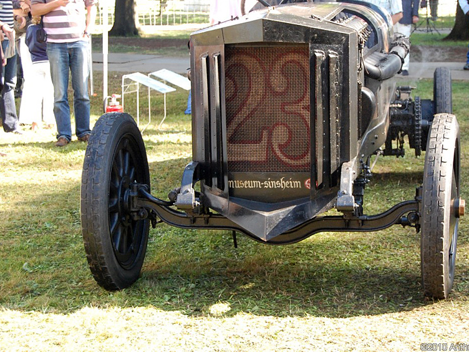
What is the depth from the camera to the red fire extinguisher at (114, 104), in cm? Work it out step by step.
Edge pixels: (103, 106), (123, 106)
Real size parallel to the image plane ≈ 19.8 cm
Size in the image = 123 - 103 = 20 px
Focal length ≈ 760 px
Distance = focal length × real size / size in the image = 760 × 19.8 / 20 = 752.4 cm
